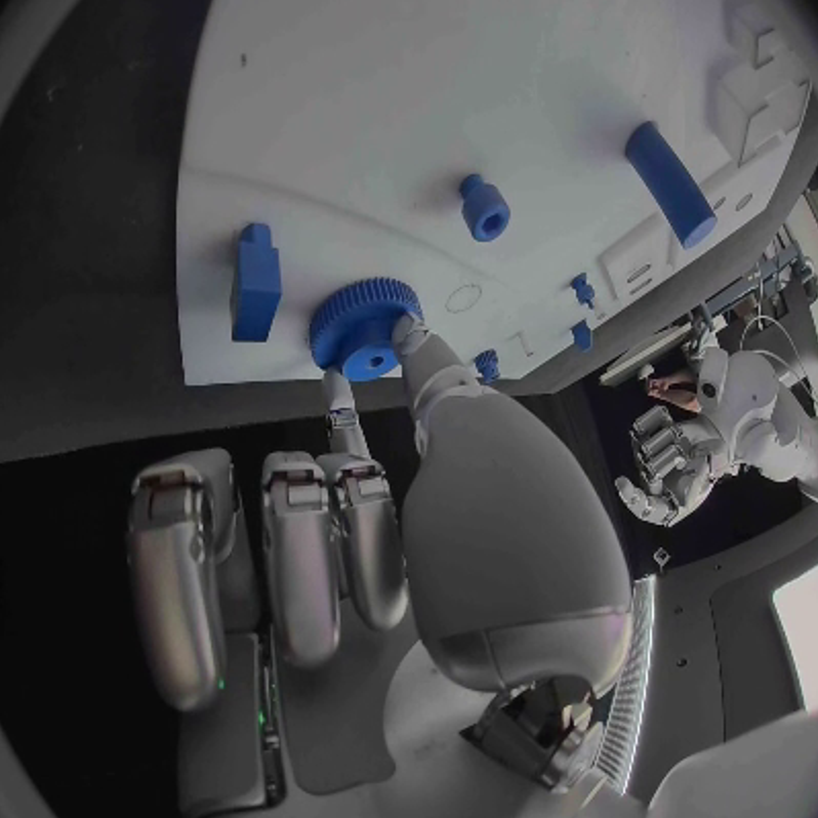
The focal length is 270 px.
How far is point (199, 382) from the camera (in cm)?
12.4
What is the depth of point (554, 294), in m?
0.182
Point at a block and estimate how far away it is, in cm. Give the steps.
Location: (255, 277)
Edges: (256, 224), (256, 341)
Apparent span = 341 - 224 = 117 px
Actual span ~ 3.1 cm
Depth = focal length * actual span / apparent span = 270 * 3.1 / 117 = 7.2 cm
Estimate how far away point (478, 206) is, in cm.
6.7
